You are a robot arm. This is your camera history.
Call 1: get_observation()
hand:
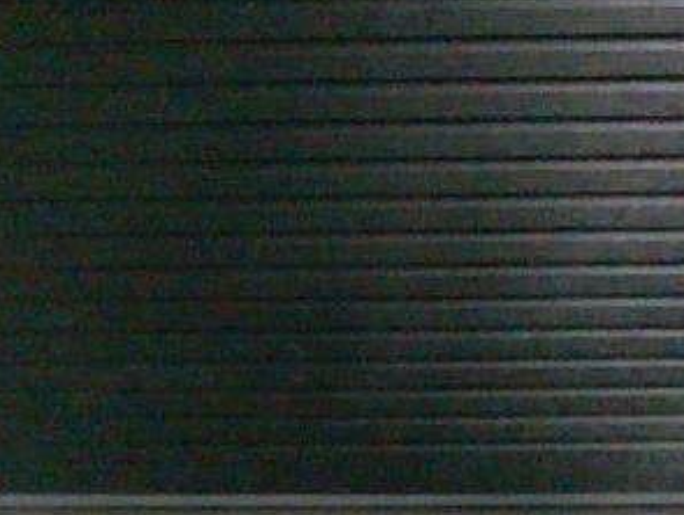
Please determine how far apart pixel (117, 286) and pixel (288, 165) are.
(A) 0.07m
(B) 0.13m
B
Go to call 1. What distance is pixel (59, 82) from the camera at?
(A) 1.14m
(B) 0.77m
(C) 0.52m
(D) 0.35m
C
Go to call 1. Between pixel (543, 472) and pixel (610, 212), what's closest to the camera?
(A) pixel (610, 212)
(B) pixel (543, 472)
A
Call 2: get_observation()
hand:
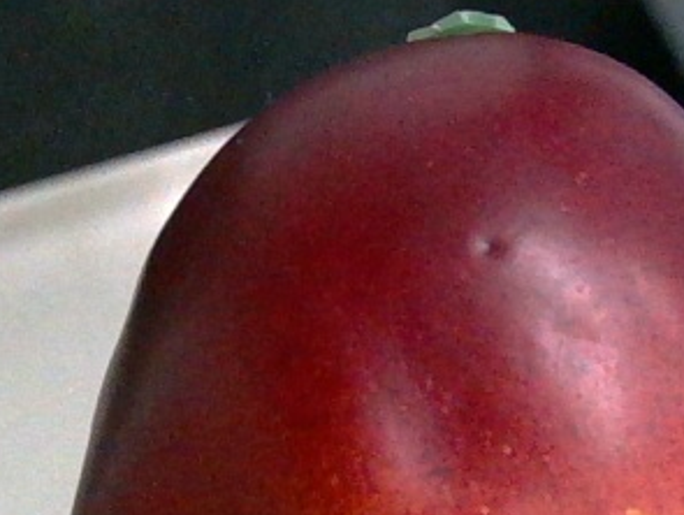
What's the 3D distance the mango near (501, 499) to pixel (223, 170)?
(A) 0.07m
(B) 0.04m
B
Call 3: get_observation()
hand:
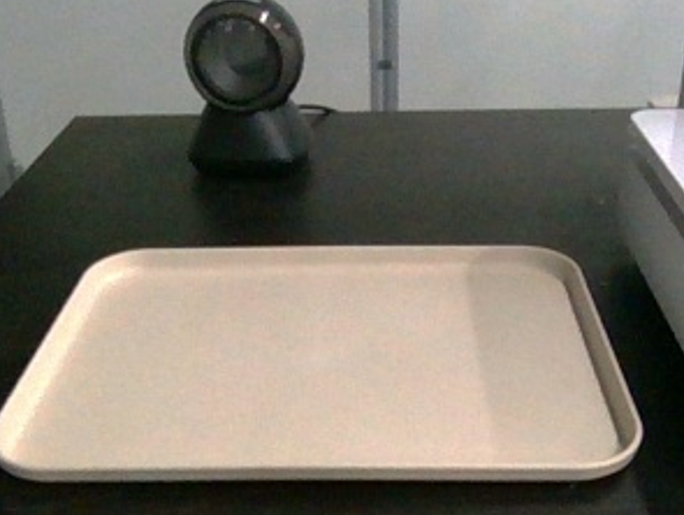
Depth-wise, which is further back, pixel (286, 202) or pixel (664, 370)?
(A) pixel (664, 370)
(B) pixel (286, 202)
B
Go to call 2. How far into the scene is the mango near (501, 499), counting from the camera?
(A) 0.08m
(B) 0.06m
B
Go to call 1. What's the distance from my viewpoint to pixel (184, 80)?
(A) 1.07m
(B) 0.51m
B
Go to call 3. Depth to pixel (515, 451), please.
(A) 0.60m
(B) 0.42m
B
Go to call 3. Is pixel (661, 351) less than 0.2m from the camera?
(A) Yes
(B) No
B
